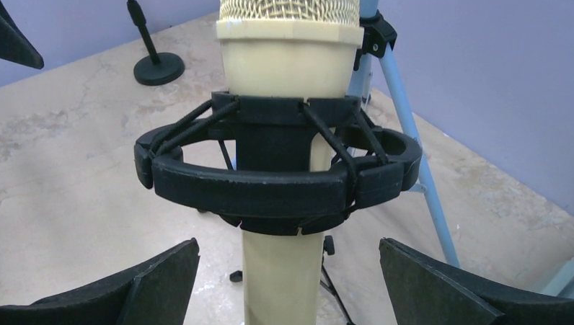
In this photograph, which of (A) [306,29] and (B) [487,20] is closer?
(A) [306,29]

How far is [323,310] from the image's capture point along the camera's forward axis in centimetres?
37.1

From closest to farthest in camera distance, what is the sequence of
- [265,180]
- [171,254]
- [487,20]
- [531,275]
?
[265,180] < [171,254] < [531,275] < [487,20]

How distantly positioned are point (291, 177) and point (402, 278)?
0.231 ft

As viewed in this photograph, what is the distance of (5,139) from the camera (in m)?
0.59

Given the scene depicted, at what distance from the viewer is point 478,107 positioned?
1.588ft

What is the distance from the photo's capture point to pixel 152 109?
62.7 cm

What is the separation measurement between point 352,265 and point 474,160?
0.28m

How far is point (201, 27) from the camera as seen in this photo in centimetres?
83.2

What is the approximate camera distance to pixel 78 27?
2.411 feet

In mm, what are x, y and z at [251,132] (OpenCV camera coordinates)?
(-11, -9, 94)

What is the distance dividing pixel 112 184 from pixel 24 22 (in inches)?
18.06

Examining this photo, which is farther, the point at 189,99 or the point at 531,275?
the point at 189,99

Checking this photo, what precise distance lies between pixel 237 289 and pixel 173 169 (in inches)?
13.92

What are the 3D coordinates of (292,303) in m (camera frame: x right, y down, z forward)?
(0.002, 0.055, 0.121)

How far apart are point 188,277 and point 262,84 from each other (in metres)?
0.09

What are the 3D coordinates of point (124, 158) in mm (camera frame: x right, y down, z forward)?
(-283, -7, 547)

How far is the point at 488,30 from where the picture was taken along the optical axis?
422mm

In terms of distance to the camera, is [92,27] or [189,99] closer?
[189,99]

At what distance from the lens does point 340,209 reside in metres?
0.07

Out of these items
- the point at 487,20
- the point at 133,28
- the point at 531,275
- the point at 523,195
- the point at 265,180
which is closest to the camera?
the point at 265,180

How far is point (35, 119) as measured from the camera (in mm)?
622

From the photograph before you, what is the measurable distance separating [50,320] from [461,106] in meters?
0.57
